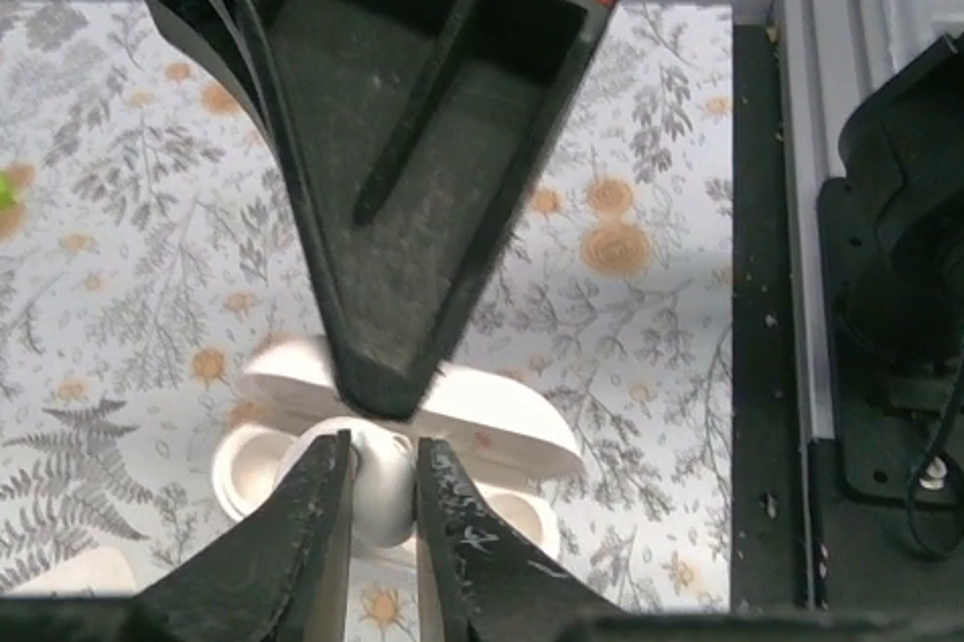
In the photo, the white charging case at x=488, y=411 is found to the right of the gripper.
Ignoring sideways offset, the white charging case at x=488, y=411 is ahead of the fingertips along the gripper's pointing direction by 0.9 cm.
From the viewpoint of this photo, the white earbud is 14.8 cm away.
